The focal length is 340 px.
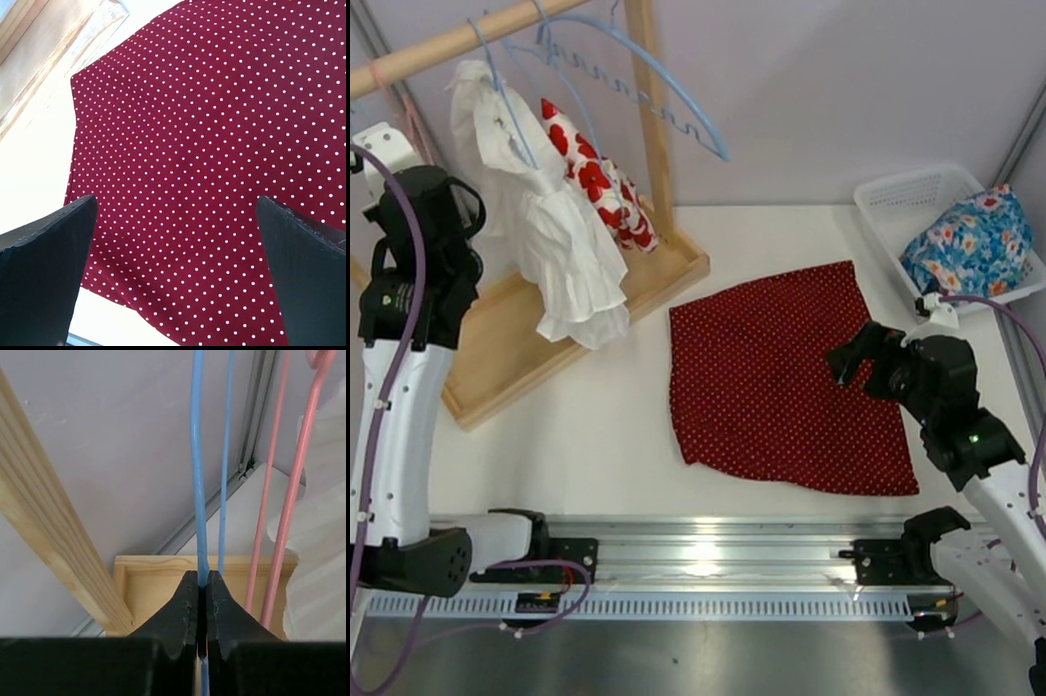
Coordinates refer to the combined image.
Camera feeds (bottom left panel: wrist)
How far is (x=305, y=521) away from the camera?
12.80 inches

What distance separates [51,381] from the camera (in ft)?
0.965

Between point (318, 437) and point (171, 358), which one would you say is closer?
point (318, 437)

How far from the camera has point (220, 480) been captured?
74.0 centimetres

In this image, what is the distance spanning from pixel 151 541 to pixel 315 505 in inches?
14.94

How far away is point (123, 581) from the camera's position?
54.9 centimetres

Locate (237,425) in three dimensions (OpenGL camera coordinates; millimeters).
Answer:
(126, 188, -655)

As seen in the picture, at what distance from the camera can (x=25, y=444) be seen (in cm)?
19.4

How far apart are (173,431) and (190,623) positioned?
0.429 m

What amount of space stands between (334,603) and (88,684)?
0.916 ft

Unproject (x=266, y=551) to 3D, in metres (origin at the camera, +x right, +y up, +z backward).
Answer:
(0.171, -0.053, -0.612)

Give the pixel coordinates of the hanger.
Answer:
(197, 457)

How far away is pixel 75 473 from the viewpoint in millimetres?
379

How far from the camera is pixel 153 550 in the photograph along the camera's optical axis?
2.199ft

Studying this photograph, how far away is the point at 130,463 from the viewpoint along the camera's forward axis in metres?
0.451

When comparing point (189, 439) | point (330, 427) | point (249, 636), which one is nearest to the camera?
point (249, 636)

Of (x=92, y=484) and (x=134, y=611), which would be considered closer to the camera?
(x=92, y=484)

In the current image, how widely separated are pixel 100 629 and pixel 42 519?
1.298 feet
